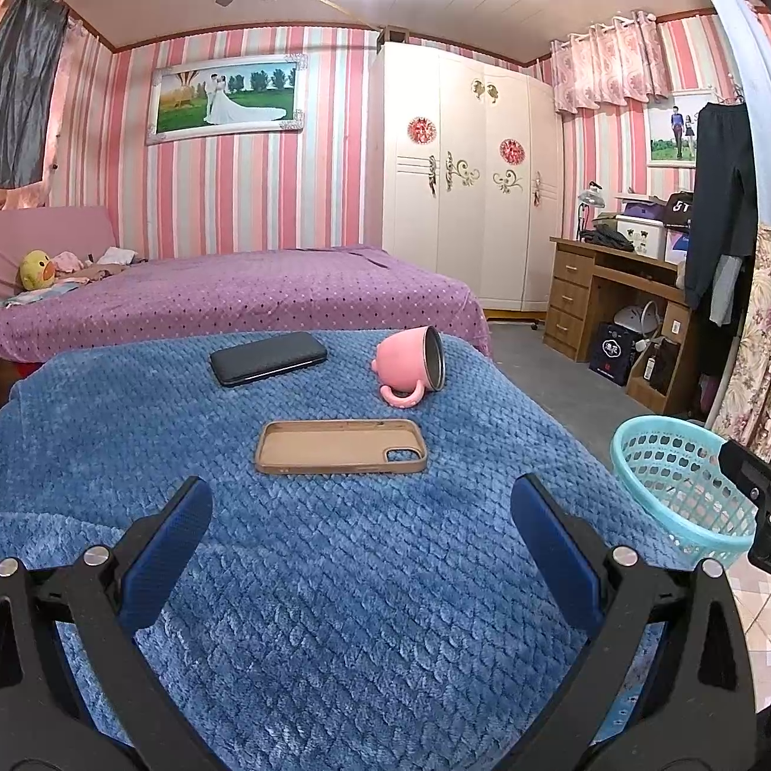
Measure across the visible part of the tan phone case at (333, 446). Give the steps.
True span ≈ 15.7 cm
Opposite edges: (256, 447), (425, 445)
Span in the image = √((425 − 256)² + (447 − 445)²) = 169 px
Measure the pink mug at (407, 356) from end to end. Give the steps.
True span ≈ 8.9 cm
Opposite edges: (402, 330), (416, 404)
Span in the image = √((416 − 402)² + (404 − 330)²) = 75 px
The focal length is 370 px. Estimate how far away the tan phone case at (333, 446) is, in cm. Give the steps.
Depth = focal length × true span ÷ span in the image = 370 × 15.7 ÷ 169 = 34.4 cm
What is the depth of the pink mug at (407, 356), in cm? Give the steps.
Depth = focal length × true span ÷ span in the image = 370 × 8.9 ÷ 75 = 43.9 cm
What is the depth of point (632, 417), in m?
1.386
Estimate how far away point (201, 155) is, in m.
2.422
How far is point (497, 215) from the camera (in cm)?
247.8
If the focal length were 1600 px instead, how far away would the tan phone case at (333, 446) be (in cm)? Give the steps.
Depth = focal length × true span ÷ span in the image = 1600 × 15.7 ÷ 169 = 148.6 cm
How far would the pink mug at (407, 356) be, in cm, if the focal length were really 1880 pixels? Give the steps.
Depth = focal length × true span ÷ span in the image = 1880 × 8.9 ÷ 75 = 223.1 cm
